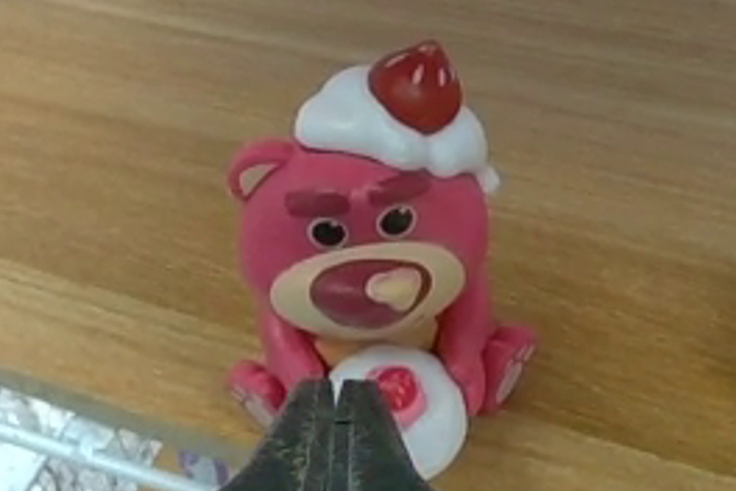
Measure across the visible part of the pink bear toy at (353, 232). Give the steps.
Real size ~ 3.5 cm
Edge pixels: (240, 237), (485, 227)
Size in the image = sqrt((485 - 240)**2 + (237 - 227)**2) = 245 px
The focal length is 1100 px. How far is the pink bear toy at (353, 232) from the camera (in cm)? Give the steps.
Depth = focal length * real size / size in the image = 1100 * 3.5 / 245 = 15.7 cm
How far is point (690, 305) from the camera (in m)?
0.197
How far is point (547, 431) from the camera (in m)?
0.183
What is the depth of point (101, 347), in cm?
20.1
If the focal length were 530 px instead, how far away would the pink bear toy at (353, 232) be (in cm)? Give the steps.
Depth = focal length * real size / size in the image = 530 * 3.5 / 245 = 7.6 cm
